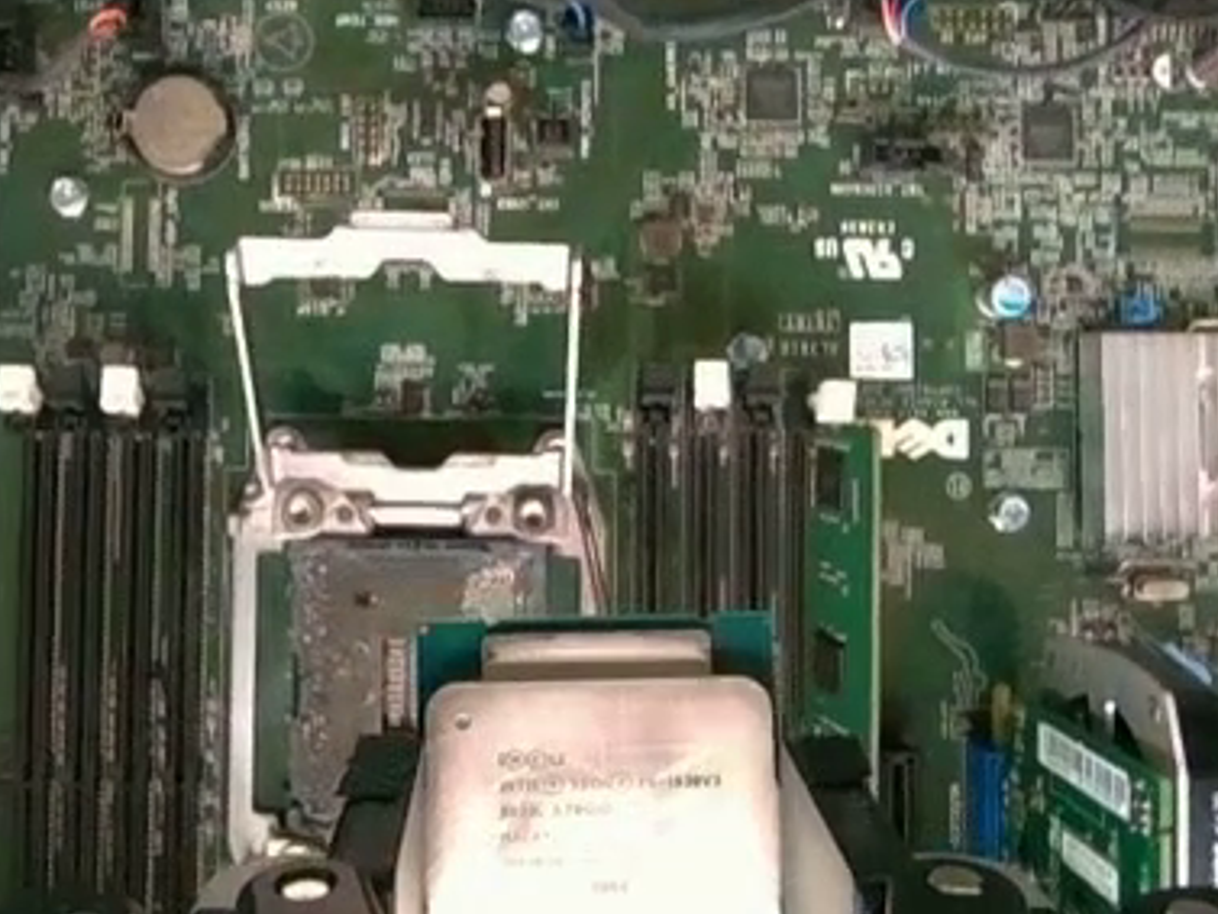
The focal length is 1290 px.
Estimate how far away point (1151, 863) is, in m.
0.191
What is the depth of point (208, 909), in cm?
11.3
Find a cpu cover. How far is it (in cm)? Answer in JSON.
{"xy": [405, 253], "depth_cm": 25.3}
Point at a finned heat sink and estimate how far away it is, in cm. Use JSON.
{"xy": [1213, 440], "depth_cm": 25.4}
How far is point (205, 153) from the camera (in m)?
0.261
